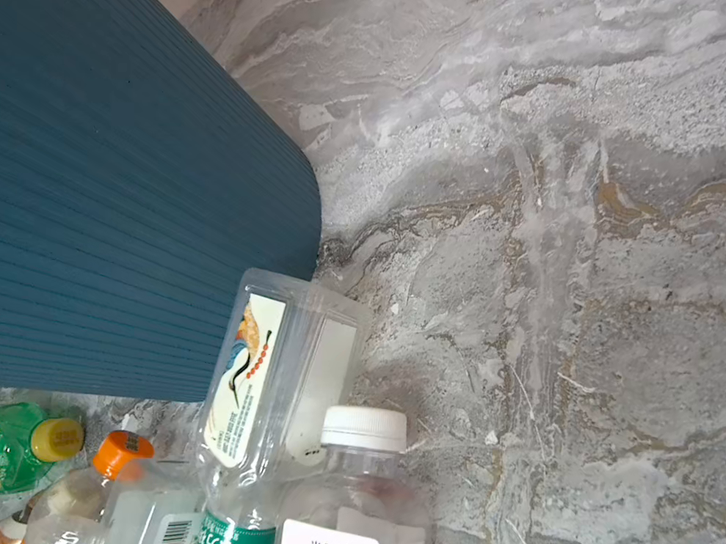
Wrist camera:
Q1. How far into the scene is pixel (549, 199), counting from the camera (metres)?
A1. Roughly 0.243 metres

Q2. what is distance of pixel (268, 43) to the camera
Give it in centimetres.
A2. Roughly 43.2 centimetres

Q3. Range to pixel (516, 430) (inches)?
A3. Roughly 8.4 inches

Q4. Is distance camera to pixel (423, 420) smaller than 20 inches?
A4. Yes

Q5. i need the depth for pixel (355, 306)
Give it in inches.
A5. Roughly 10.2 inches

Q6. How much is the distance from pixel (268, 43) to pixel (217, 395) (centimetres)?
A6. Roughly 29.8 centimetres

